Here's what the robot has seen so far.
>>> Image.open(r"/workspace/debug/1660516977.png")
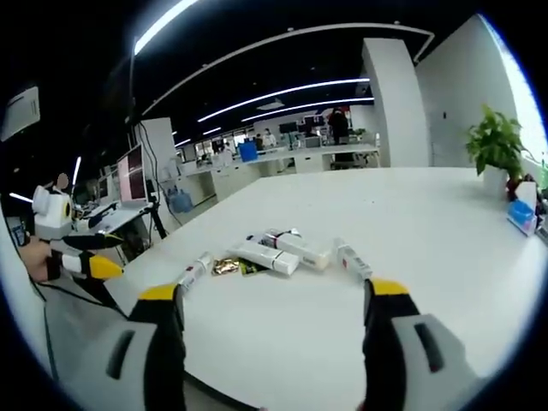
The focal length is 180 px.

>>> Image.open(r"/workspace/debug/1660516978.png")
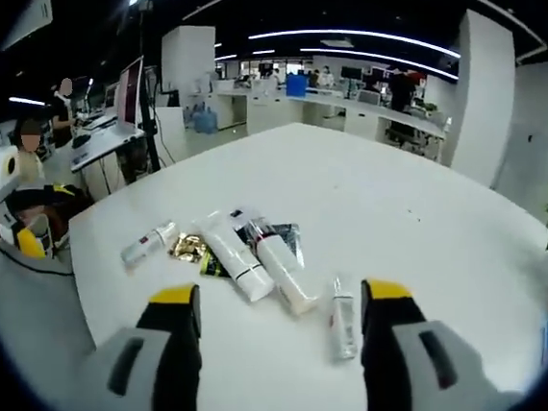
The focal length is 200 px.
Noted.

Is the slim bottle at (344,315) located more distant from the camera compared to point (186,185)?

No

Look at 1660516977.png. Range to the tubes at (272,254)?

Estimated at 34.1 cm.

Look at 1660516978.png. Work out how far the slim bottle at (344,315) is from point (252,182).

~38.9 cm

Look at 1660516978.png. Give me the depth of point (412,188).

Looks like 49.9 cm.

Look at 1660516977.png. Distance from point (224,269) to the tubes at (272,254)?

roughly 11.8 cm

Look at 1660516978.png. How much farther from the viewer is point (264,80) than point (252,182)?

Roughly 212.5 cm farther from the camera.

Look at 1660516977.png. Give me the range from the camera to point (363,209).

Depth: 50.2 cm.

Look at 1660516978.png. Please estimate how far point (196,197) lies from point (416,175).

About 69.2 cm, straight-line.

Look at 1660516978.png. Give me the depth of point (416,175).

About 57.3 cm from the camera.

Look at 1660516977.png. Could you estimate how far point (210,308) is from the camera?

The depth is 26.1 cm.

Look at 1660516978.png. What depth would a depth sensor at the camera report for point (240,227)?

I'd say 36.4 cm.

